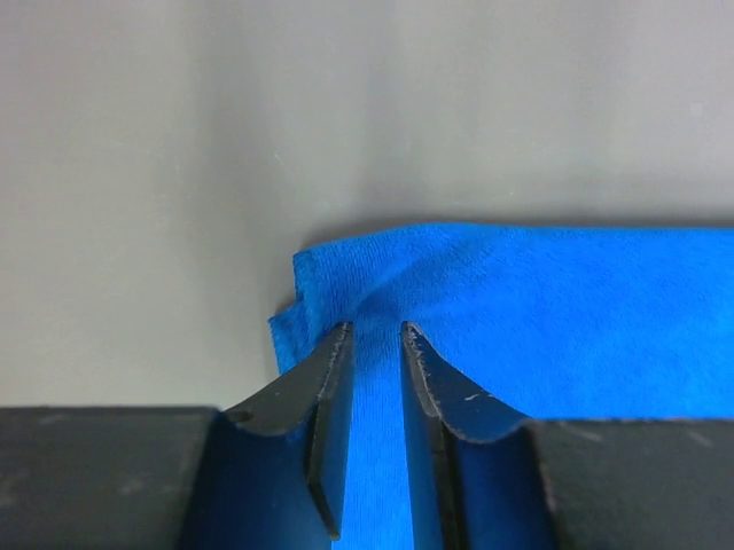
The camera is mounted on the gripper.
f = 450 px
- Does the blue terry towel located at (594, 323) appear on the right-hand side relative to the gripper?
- yep
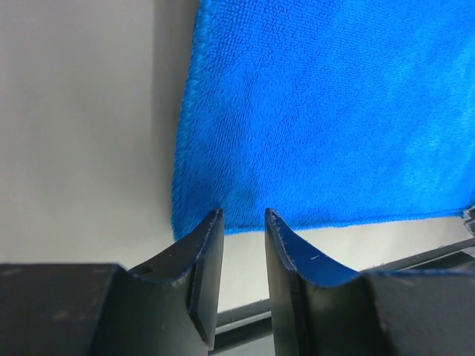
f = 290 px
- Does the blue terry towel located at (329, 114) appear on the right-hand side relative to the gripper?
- yep
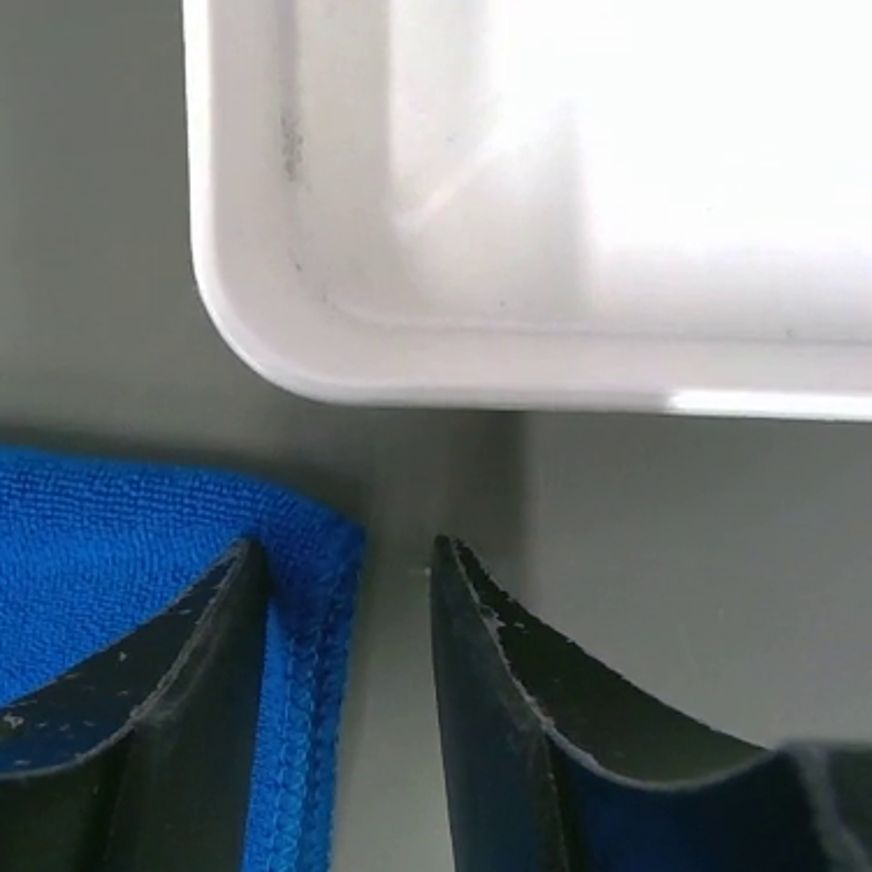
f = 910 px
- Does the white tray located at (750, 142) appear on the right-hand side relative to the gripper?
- yep
